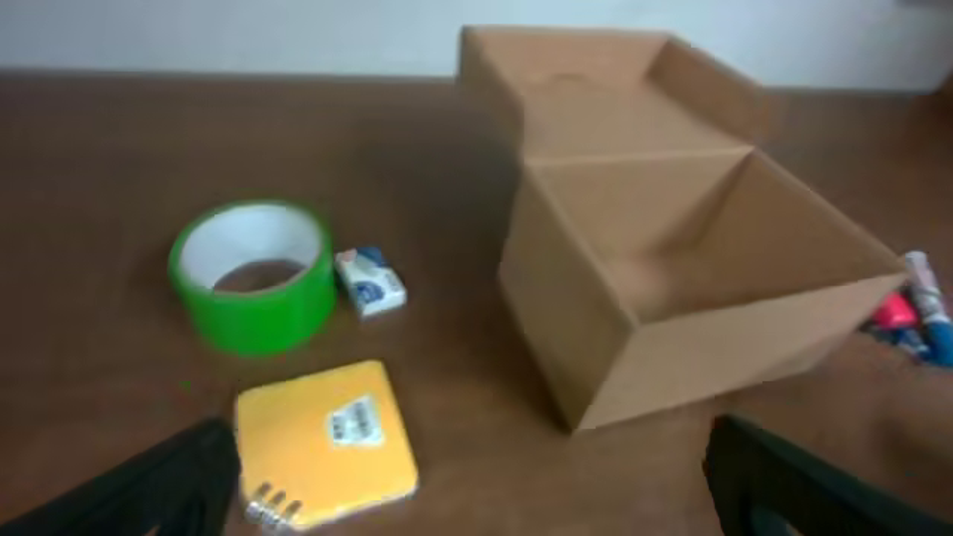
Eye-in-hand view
(1) If I'm looking through this camera, how far away is the tape roll?
A) 227.5 cm
B) 63.5 cm
C) 33.6 cm
D) 120.2 cm
Solution: C) 33.6 cm
(2) How wide does the eraser measure?
A) 1.7 cm
B) 3.4 cm
C) 2.4 cm
D) 1.2 cm
Solution: B) 3.4 cm
